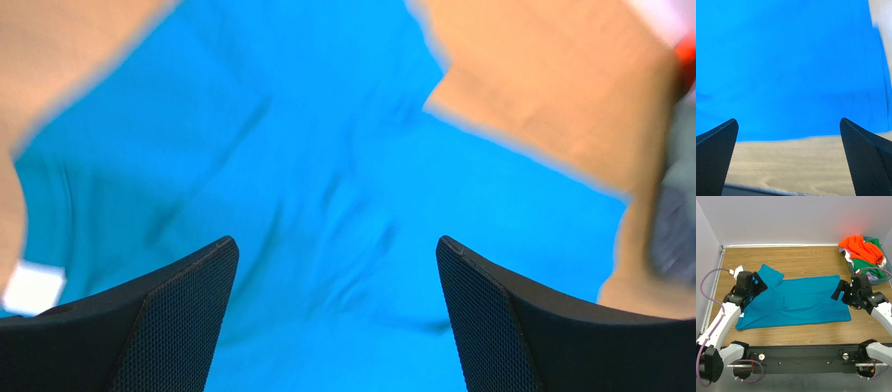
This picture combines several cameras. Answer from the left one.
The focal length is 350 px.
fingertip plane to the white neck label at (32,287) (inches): 0.8
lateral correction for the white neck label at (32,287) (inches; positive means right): -7.7
